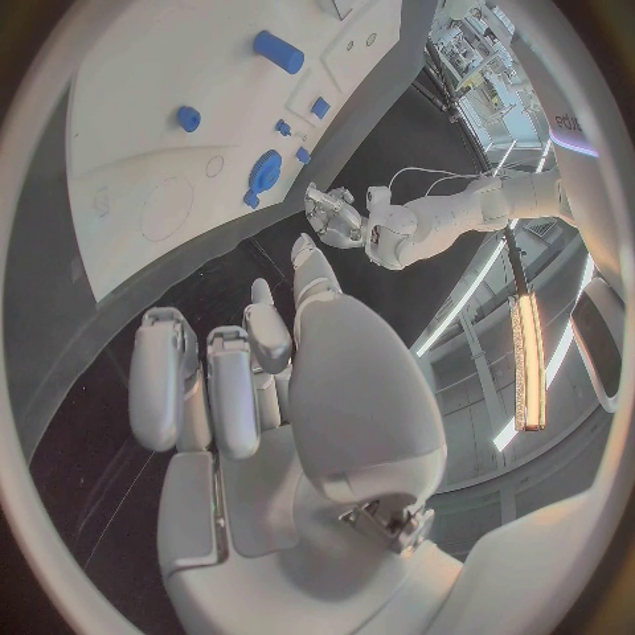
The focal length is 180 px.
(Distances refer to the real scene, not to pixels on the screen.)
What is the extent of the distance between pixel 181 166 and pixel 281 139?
0.510ft

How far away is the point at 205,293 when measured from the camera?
65.2 cm

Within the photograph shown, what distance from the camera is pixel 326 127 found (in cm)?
27.7

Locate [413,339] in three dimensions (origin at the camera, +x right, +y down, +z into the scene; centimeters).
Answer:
(76.8, 13.0, 121.8)

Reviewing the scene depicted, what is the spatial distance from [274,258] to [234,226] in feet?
1.921

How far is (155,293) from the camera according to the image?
19.3 centimetres

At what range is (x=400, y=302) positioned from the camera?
3.777 ft

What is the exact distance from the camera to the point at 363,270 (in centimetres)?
109.7

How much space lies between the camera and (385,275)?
110.3cm

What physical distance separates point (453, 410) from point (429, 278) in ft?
6.826

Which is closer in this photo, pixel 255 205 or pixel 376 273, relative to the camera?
pixel 255 205

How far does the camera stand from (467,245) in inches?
39.93

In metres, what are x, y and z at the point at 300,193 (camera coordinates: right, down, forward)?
(-0.032, -0.296, 0.483)

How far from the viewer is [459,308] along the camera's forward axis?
1912 millimetres

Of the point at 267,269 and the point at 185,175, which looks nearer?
the point at 185,175

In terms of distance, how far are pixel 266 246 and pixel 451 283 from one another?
1315mm

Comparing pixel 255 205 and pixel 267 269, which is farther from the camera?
pixel 267 269

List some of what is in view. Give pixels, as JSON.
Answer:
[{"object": "board", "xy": [147, 107]}]
